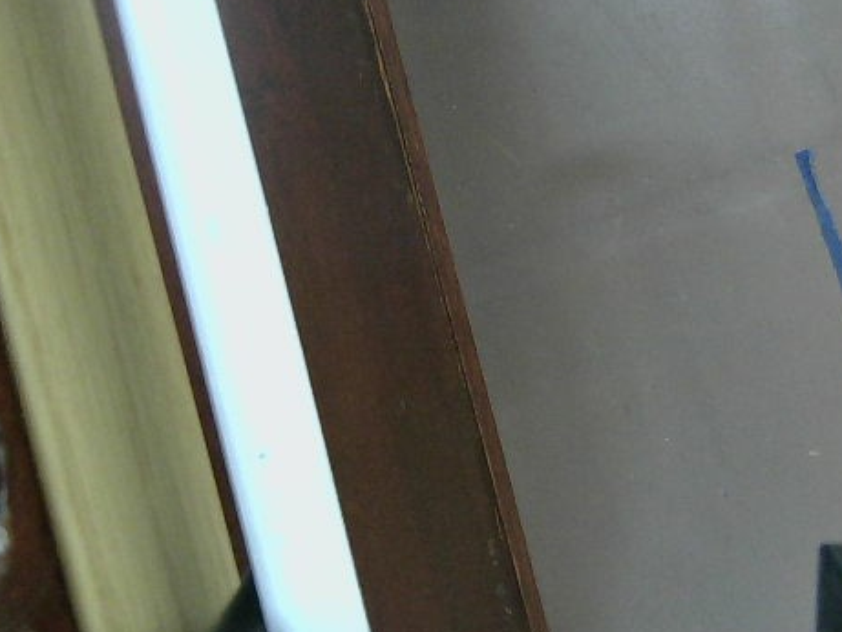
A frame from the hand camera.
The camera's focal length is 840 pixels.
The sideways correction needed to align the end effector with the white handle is 1.9 inches left.
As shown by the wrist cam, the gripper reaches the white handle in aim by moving up.
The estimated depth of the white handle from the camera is 4.2 inches.
